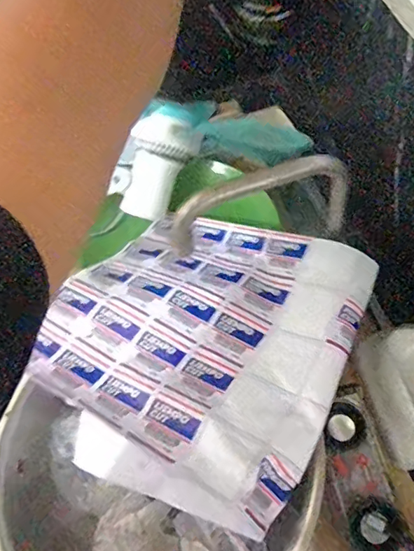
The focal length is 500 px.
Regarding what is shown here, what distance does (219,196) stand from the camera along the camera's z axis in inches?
16.62

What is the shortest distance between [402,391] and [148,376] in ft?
0.84

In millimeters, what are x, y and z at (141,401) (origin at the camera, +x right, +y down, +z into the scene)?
(-59, 114, 464)

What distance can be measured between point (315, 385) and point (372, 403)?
93 millimetres

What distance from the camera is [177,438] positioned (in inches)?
17.11

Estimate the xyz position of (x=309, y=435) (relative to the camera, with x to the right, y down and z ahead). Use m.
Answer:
(0.087, 0.136, 0.426)

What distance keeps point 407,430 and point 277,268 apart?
20.9 cm

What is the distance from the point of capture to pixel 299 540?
42.3 centimetres

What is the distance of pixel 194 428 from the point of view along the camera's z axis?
0.44 m

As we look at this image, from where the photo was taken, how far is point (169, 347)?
1.650 ft

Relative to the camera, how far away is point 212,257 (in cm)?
58.1

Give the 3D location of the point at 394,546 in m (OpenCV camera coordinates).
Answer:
(0.170, 0.246, 0.450)

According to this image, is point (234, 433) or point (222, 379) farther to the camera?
point (222, 379)

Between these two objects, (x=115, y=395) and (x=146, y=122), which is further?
(x=146, y=122)

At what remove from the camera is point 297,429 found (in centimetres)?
42.9

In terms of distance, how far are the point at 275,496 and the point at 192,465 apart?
7.6 cm

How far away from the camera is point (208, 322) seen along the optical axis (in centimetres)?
51.2

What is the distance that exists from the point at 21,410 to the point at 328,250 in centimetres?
34.5

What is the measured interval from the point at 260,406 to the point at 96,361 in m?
0.17

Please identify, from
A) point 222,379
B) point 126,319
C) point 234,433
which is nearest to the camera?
point 234,433

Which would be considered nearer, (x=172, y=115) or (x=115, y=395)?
(x=115, y=395)

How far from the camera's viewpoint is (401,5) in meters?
0.44

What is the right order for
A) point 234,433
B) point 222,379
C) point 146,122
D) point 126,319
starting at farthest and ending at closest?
1. point 146,122
2. point 126,319
3. point 222,379
4. point 234,433
